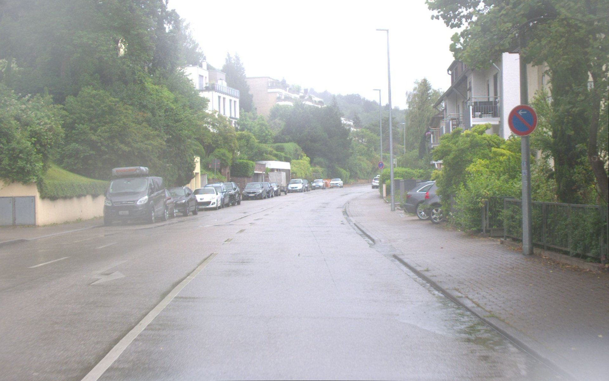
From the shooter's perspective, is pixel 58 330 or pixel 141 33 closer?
pixel 58 330

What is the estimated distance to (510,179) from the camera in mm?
27240

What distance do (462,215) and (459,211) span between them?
1656mm

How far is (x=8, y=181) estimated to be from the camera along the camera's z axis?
41256 millimetres

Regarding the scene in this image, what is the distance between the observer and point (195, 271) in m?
18.3

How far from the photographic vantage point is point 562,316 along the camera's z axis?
1196 cm

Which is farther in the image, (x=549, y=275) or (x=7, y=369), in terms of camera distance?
(x=549, y=275)

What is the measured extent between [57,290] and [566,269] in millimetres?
7988

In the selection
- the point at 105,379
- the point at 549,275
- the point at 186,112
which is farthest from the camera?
the point at 186,112

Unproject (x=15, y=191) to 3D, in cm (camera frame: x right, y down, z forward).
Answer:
(-1092, 20, 4130)

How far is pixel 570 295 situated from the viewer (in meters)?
14.2

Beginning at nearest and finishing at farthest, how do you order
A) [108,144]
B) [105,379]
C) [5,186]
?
[105,379]
[5,186]
[108,144]

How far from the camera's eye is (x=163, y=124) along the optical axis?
6015 centimetres

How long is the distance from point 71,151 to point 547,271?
1622 inches

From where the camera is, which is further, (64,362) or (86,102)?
(86,102)

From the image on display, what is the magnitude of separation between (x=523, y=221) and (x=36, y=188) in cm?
2362

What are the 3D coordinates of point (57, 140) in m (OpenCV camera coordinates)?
(-10.32, -1.95, 45.80)

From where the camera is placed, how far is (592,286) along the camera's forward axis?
14642mm

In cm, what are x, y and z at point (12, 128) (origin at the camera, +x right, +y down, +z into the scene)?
(-1101, -219, 4127)

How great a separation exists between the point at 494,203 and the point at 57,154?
2532 centimetres

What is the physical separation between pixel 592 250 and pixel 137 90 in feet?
150

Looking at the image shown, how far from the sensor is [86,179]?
48.0 meters

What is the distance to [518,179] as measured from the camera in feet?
91.1
